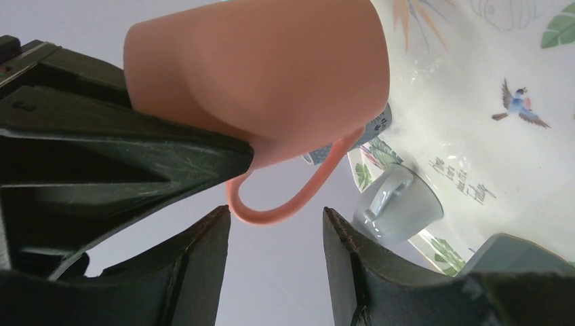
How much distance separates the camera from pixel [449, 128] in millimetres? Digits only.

225

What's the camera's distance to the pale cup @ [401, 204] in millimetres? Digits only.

310

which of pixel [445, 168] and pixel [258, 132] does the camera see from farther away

pixel [445, 168]

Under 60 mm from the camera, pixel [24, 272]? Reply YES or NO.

NO

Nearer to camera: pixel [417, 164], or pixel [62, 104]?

pixel [62, 104]

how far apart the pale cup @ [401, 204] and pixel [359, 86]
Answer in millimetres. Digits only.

223

